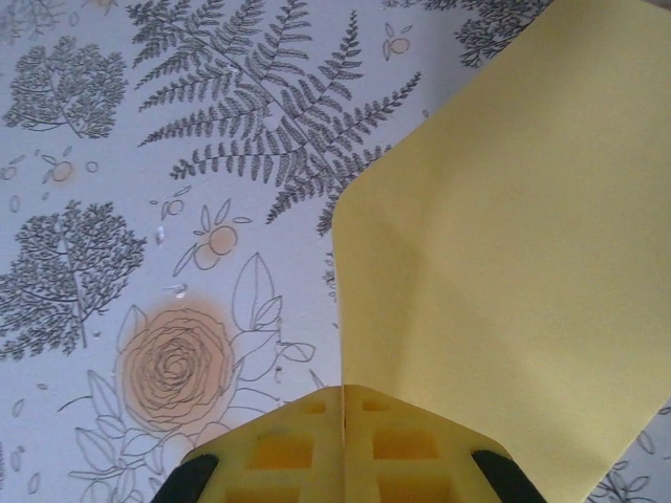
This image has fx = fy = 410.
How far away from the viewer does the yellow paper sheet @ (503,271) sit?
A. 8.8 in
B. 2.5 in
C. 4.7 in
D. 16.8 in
C
